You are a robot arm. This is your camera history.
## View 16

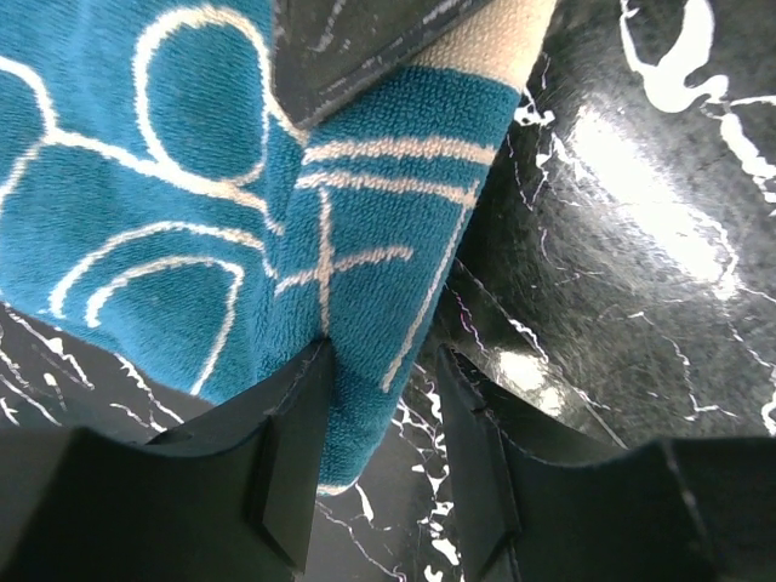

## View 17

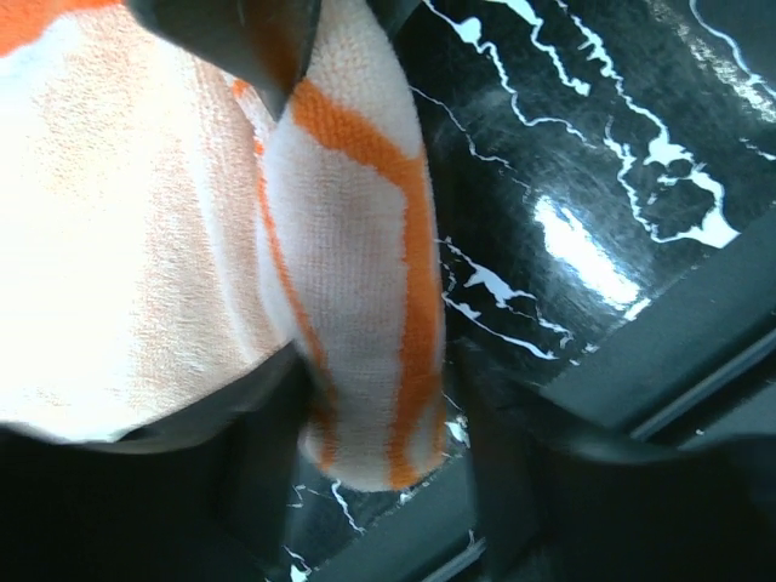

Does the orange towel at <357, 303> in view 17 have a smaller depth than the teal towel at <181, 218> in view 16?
yes
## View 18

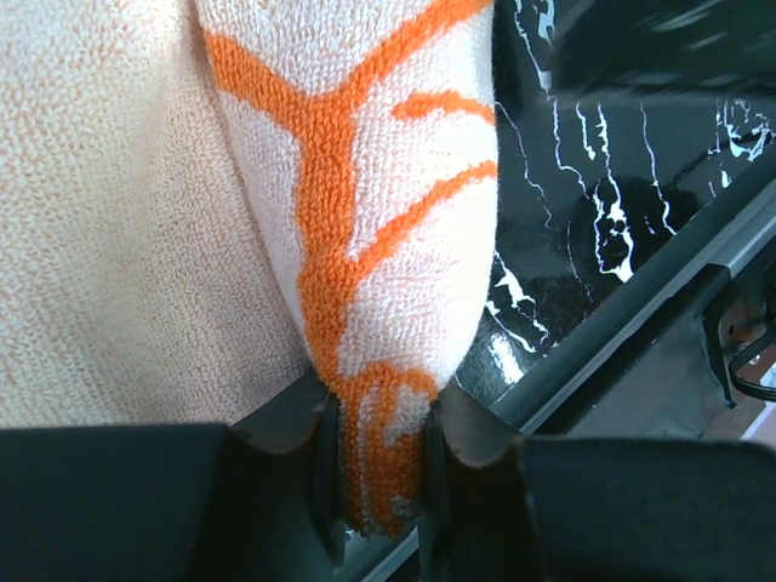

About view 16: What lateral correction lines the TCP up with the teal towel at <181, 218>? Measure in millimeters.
left 61 millimeters
